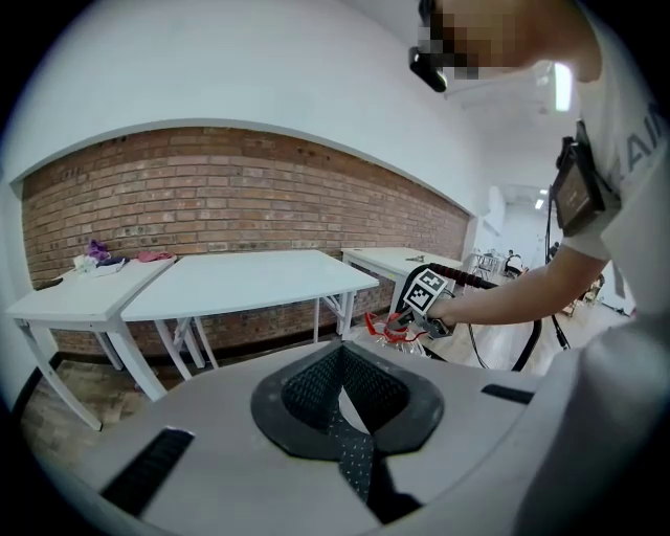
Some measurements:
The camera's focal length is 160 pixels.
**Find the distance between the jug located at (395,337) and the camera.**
16.4 inches

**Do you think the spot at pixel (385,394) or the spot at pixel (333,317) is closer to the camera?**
the spot at pixel (385,394)

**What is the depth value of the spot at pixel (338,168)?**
37.7 inches

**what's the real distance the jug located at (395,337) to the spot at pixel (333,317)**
36.9 inches

